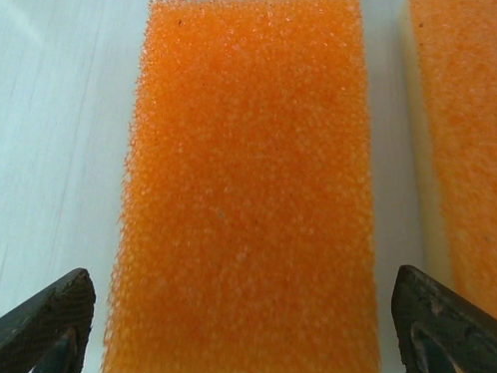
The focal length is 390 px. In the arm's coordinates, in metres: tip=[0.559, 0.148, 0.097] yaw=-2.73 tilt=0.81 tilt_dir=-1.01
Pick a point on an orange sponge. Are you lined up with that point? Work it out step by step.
Orange sponge: at (247, 176)
Going straight down, the gripper lands at: (243, 288)
Gap right in the image ≈ 0.000 m
Gap up in the image ≈ 0.028 m
Image right, in the arm's axes = (cos(yaw), sin(yaw)) = (cos(-2.73), sin(-2.73)) = (-0.916, -0.400)
Image up, in the arm's axes = (-sin(yaw), cos(yaw)) = (0.400, -0.916)
Move = gap right × image right + gap up × image up = 0.000 × (-0.916, -0.400) + 0.028 × (0.400, -0.916) = (0.011, -0.026) m
Goal = tip + move = (0.559, 0.148) + (0.011, -0.026) = (0.570, 0.122) m
Length of the move = √(0.011² + (-0.026)²) = 0.028 m
Lined up (within 0.02 m)? 0.028 ≥ 0.02, so no
